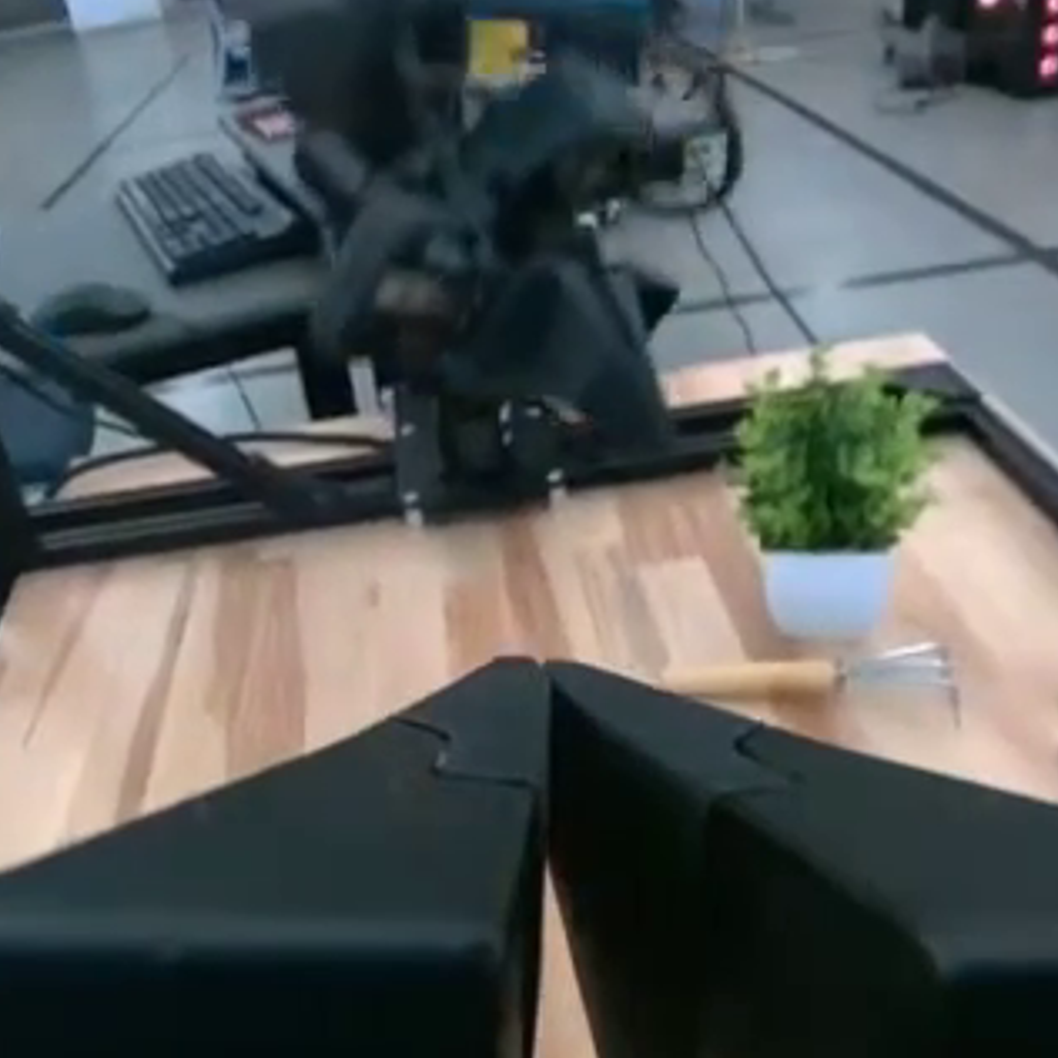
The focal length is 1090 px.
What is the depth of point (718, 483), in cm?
80.2
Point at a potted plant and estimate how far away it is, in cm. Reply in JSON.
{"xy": [828, 433], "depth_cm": 57.3}
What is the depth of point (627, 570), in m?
0.729
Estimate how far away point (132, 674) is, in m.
0.705
